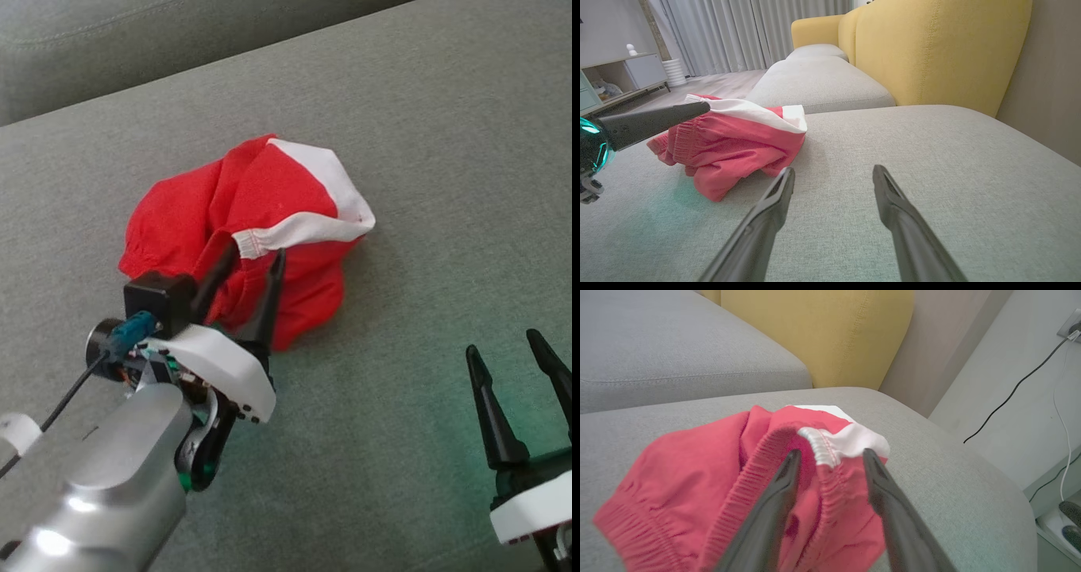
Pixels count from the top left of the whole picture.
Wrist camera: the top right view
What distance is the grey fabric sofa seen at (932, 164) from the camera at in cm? 25.2cm
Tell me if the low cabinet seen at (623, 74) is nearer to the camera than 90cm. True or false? false
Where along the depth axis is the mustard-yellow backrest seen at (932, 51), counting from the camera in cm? 51.8cm
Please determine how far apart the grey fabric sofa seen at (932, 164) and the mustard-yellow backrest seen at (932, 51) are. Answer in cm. 42.5cm
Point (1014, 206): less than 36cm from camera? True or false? true
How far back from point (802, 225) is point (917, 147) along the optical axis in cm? 9.6cm
